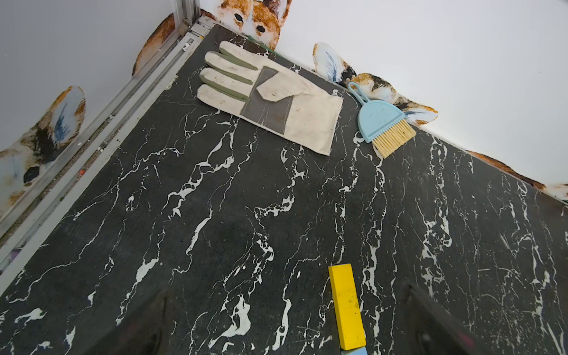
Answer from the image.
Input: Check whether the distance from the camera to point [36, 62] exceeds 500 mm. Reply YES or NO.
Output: NO
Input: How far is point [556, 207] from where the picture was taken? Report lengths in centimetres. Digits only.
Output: 49.4
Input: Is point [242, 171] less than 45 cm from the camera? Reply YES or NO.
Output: YES
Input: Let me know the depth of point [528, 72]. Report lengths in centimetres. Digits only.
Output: 35.9
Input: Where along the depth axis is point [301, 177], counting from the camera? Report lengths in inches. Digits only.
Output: 14.7
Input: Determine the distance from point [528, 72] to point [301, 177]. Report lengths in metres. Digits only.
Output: 0.404
